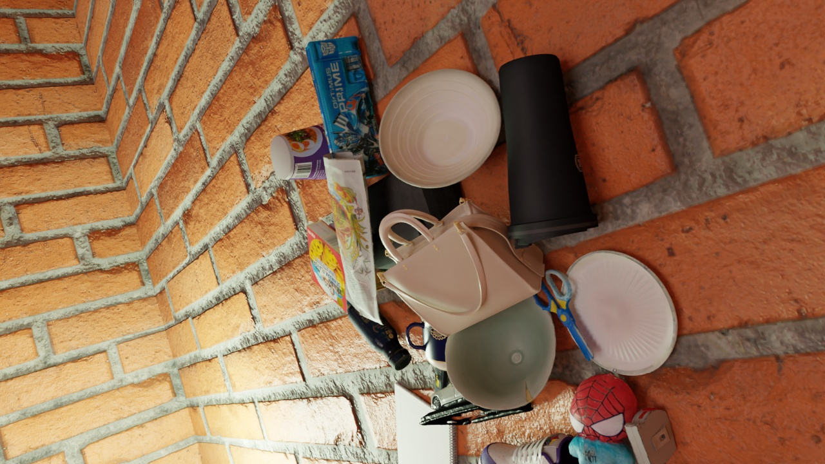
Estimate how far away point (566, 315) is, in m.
0.756
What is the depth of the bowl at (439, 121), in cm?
83.5
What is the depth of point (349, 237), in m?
0.930
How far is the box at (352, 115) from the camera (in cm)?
104.4
